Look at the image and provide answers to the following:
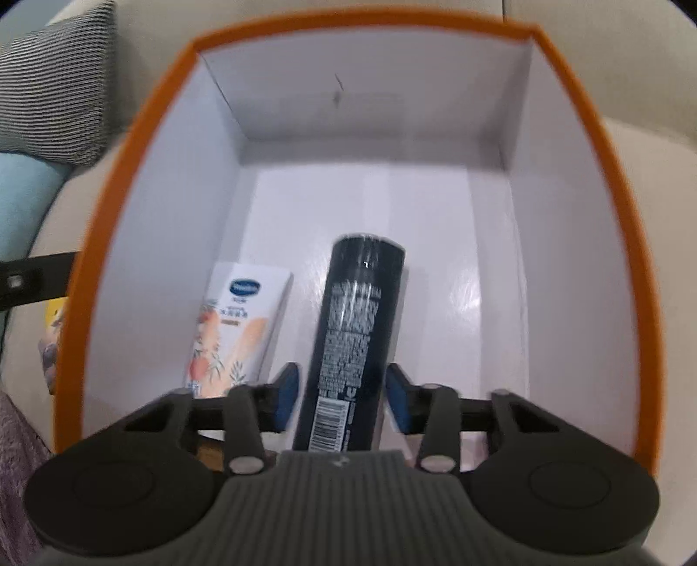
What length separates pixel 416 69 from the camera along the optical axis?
16.7cm

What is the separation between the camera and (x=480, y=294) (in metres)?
0.19

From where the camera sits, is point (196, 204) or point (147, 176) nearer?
point (147, 176)

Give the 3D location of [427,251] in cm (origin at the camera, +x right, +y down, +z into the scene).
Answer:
(5.0, -2.8, 20.1)

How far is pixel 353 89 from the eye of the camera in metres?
0.19

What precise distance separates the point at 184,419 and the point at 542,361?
16.7cm

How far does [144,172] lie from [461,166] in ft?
0.68

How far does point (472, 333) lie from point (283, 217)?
0.488 ft

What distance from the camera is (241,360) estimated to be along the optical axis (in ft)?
0.63

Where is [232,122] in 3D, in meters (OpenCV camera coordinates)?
(-0.091, -0.135, 0.218)

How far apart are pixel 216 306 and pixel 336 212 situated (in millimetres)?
104

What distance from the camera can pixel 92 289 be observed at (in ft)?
0.36

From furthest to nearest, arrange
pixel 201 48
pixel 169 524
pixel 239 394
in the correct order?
pixel 201 48 > pixel 239 394 > pixel 169 524

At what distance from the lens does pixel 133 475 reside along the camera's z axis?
0.04 m

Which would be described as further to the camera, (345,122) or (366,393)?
(345,122)

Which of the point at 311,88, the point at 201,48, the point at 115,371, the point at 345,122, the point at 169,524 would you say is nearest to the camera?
the point at 169,524

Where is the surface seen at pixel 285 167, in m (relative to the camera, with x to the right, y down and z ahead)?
(-0.050, -0.101, 0.240)

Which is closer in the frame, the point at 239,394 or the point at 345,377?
the point at 239,394

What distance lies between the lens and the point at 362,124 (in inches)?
8.83

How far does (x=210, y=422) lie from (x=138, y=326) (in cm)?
9.4

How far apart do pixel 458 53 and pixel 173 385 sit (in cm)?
26.7

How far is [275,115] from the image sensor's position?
0.22 metres

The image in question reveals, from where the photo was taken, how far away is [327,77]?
18.0cm
